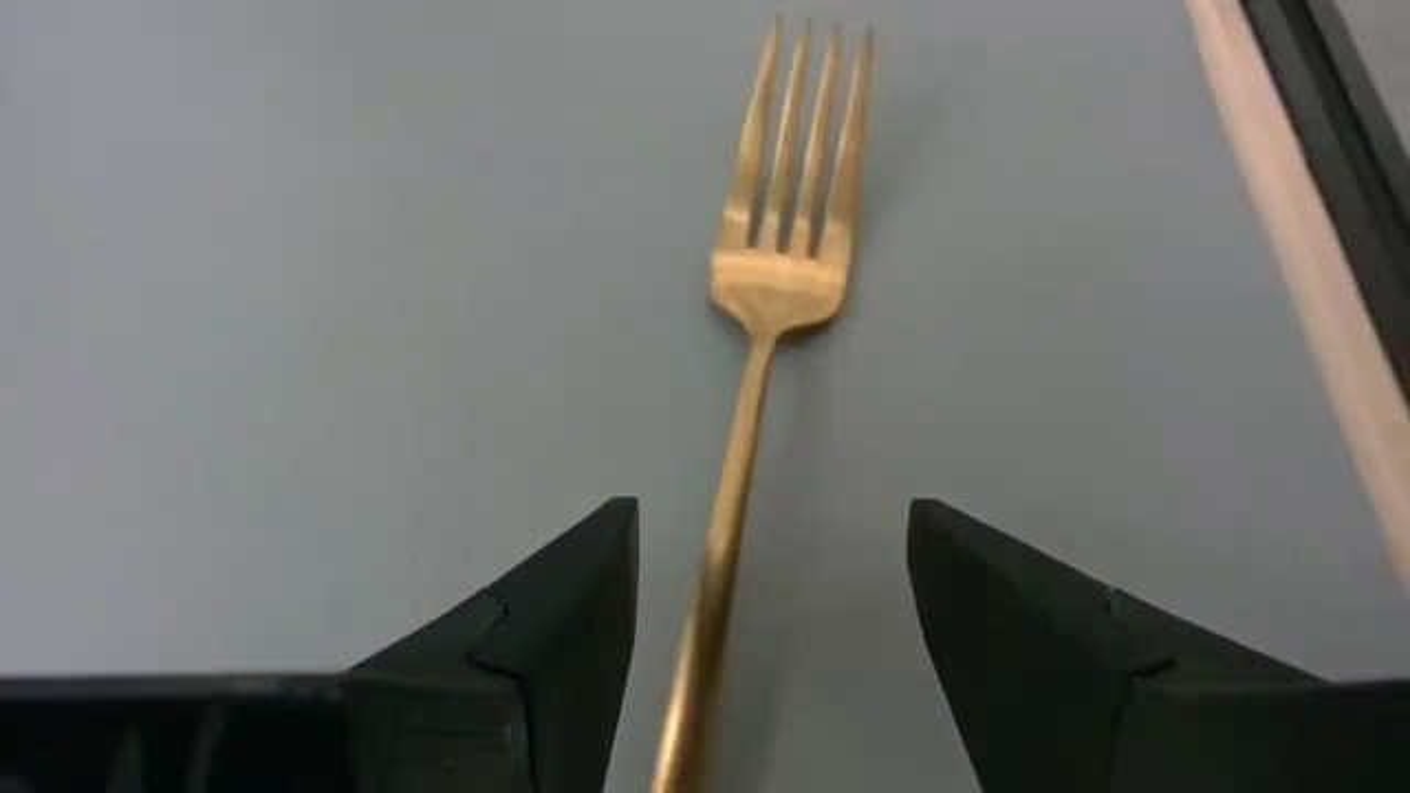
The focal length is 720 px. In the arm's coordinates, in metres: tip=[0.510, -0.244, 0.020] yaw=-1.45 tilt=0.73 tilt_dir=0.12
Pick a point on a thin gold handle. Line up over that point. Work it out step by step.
Thin gold handle: at (708, 626)
Where the gripper would land: (770, 546)
Gap right in the picture ≈ -0.011 m
Gap up in the picture ≈ -0.014 m
Picture right, in the arm's axes = (cos(yaw), sin(yaw)) = (cos(-1.45), sin(-1.45)) = (0.121, -0.993)
Picture up, in the arm's axes = (-sin(yaw), cos(yaw)) = (0.993, 0.121)
Move = gap right * picture right + gap up * picture up = -0.011 * (0.121, -0.993) + (-0.014) * (0.993, 0.121) = (-0.015, 0.009) m
New position = tip + move = (0.510, -0.244) + (-0.015, 0.009) = (0.495, -0.235) m
Distance to move = sqrt((-0.015)^2 + 0.009^2) = 0.017 m
Lined up before the move (within 0.02 m)? 0.017 < 0.02, so yes
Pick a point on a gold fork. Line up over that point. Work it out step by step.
Gold fork: at (781, 263)
Where the gripper would land: (770, 546)
Gap right in the picture ≈ 0.003 m
Gap up in the picture ≈ 0.052 m
Picture right, in the arm's axes = (cos(yaw), sin(yaw)) = (cos(-1.45), sin(-1.45)) = (0.121, -0.993)
Picture up, in the arm's axes = (-sin(yaw), cos(yaw)) = (0.993, 0.121)
Move = gap right * picture right + gap up * picture up = 0.003 * (0.121, -0.993) + 0.052 * (0.993, 0.121) = (0.052, 0.003) m
New position = tip + move = (0.510, -0.244) + (0.052, 0.003) = (0.562, -0.241) m
Distance to move = sqrt(0.052^2 + 0.003^2) = 0.052 m
Lined up before the move (within 0.02 m)? 0.052 >= 0.02, so no
